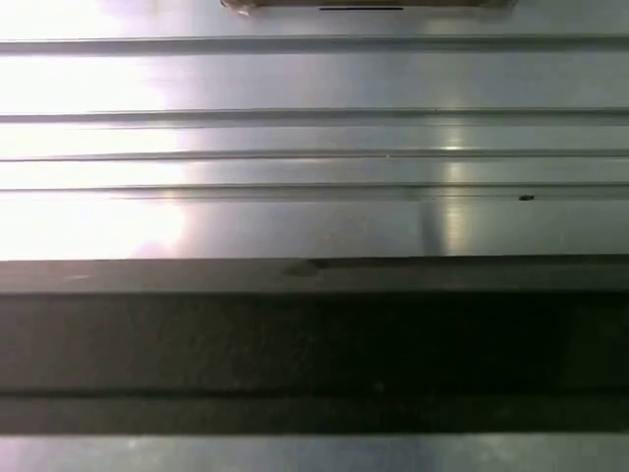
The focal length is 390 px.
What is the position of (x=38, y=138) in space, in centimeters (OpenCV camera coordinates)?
(-14.7, -5.5, 20.8)

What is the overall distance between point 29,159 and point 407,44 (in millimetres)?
213

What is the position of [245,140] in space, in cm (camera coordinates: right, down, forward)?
(-3.6, -5.4, 21.0)

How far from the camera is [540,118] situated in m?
0.209

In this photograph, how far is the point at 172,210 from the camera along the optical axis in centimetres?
22.0

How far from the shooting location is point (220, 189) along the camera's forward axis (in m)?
0.219

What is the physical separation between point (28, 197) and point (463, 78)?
0.809 ft

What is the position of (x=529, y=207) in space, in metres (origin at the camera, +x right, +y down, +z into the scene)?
(0.125, -0.019, 0.224)

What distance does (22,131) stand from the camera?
20.7cm

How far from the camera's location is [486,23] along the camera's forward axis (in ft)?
0.676

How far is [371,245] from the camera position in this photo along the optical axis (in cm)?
22.4

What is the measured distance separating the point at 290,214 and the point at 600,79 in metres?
0.182

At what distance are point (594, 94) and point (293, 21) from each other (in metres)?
0.166

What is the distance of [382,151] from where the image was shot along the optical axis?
0.697 ft

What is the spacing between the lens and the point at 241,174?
0.215 meters

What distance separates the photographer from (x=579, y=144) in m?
0.211

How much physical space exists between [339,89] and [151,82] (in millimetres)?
100

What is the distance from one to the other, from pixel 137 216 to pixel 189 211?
0.030m
